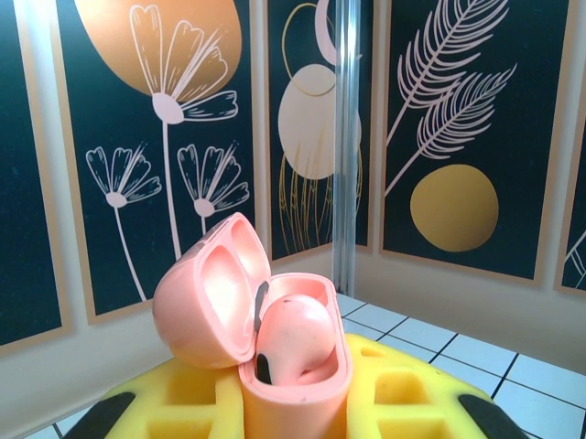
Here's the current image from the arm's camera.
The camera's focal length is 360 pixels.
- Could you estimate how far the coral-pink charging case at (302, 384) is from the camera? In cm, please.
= 6.7
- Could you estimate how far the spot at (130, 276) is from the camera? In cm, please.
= 55.0
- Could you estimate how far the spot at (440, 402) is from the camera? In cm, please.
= 6.1
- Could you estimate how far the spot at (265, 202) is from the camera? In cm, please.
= 73.4
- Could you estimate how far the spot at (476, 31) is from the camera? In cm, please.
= 65.6
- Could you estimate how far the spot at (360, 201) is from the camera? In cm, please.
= 88.8
